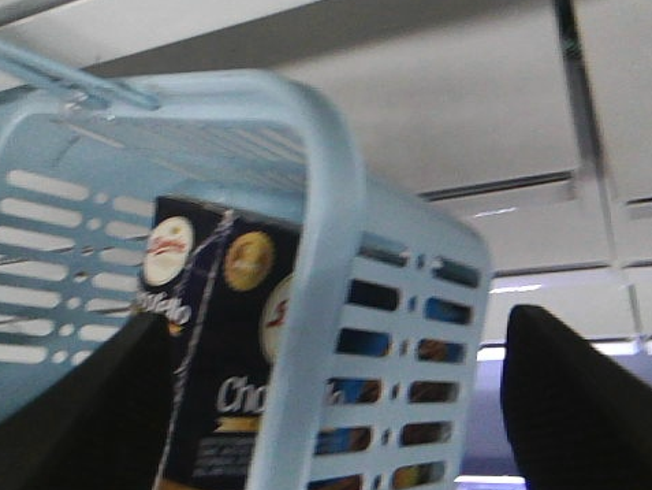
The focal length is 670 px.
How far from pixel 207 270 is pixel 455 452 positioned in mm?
135

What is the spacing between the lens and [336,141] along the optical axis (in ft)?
0.637

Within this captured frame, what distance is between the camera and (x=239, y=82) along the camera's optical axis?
0.218 meters

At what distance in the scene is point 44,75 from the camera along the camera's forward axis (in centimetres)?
26.6

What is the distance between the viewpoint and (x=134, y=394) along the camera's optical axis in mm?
97

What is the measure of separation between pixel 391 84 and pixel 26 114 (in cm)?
26.6

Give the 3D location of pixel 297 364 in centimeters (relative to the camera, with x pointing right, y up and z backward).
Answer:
(-0.8, -3.3, -19.2)

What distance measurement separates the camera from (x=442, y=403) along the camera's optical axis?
10.56 inches

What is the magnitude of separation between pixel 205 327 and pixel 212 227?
31mm

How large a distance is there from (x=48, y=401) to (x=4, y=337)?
329 millimetres

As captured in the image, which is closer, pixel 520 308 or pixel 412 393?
pixel 520 308

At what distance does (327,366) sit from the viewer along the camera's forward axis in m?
0.197

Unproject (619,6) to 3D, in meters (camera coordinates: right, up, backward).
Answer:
(0.199, 0.162, -0.448)

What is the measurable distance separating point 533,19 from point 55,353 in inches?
15.26

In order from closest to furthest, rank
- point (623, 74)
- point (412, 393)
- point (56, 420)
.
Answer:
1. point (56, 420)
2. point (412, 393)
3. point (623, 74)

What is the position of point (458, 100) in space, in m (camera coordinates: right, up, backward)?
(0.097, 0.105, -0.486)

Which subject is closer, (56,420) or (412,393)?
(56,420)

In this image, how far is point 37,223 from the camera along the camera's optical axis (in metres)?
0.389

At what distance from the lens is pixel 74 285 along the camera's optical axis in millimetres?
406

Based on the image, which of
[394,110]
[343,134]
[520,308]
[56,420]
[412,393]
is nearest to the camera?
[56,420]

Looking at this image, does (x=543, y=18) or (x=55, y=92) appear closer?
(x=55, y=92)

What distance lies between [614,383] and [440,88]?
0.427 meters

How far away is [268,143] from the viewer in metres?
0.264
